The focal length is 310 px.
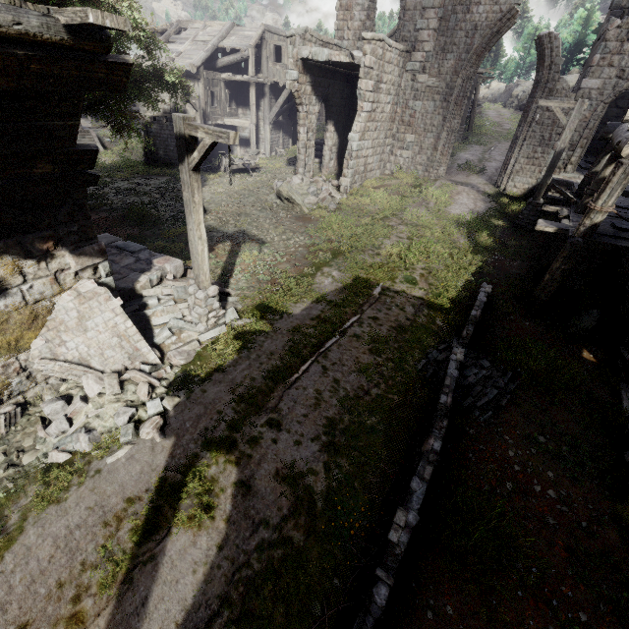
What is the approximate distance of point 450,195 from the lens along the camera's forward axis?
1695cm

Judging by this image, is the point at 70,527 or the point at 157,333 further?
the point at 157,333

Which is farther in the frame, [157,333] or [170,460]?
[157,333]

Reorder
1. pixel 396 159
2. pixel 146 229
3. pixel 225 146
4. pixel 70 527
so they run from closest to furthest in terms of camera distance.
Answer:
1. pixel 70 527
2. pixel 146 229
3. pixel 396 159
4. pixel 225 146

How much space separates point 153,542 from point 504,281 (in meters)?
11.6

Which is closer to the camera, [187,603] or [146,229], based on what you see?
[187,603]

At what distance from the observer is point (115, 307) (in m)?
6.66

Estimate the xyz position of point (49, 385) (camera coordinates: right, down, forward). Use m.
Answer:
(-5.50, 1.48, 6.53)

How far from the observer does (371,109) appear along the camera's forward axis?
611 inches

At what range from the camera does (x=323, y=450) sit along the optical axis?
567 cm

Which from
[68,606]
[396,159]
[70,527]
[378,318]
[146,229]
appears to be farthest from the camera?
[396,159]

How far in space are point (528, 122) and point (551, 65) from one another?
7.45 feet

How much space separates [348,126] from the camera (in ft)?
66.5

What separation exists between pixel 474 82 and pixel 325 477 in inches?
1275

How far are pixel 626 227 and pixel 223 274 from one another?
11464 mm

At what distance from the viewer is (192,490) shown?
16.6ft

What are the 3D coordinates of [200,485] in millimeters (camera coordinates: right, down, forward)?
(-1839, 2738, 5051)

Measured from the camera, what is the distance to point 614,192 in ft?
23.6

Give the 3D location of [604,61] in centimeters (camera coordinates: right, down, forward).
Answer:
(1278, -1113, 1384)

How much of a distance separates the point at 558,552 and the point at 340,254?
375 inches

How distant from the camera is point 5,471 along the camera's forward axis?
530 centimetres

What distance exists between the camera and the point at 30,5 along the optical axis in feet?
10.5

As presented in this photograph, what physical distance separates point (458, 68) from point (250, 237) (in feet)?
47.8
